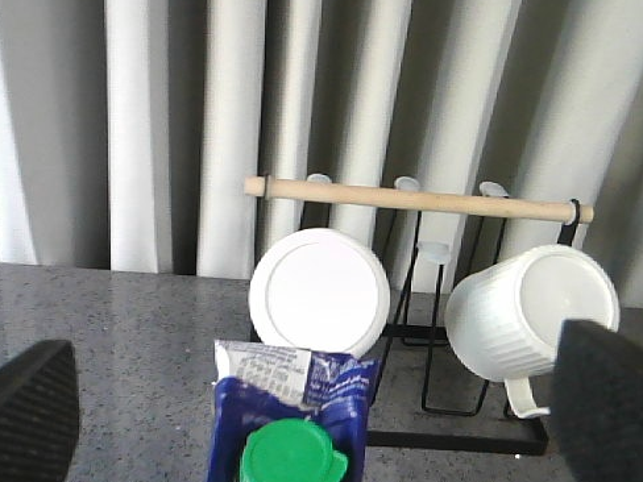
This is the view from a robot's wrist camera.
What's the range from the camera to the spot at pixel <378, 190>? Answer in meters. 0.451 meters
The spot at pixel <637, 349> — depth? Answer in meters. 0.084 meters
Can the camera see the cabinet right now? Nope
is there a milk carton here Yep
